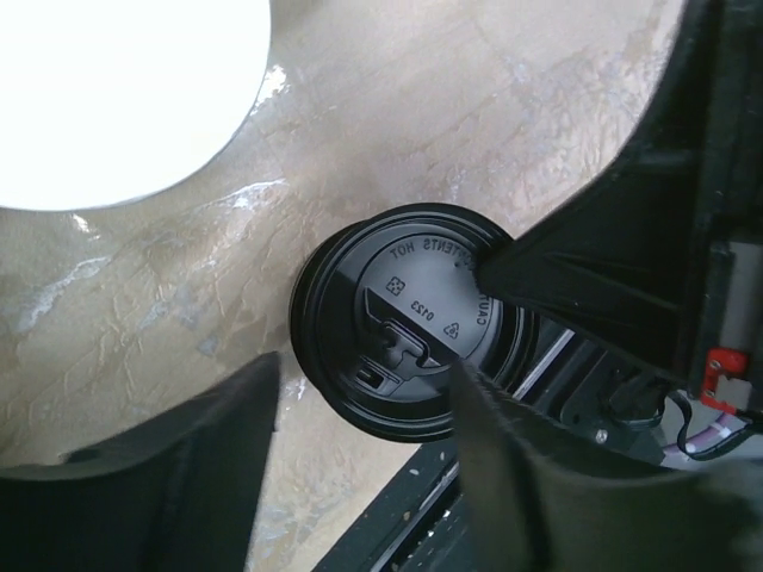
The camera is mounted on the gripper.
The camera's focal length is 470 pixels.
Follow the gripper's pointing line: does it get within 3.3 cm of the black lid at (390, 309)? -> yes
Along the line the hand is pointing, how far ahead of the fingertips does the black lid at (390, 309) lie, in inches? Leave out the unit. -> 1.3
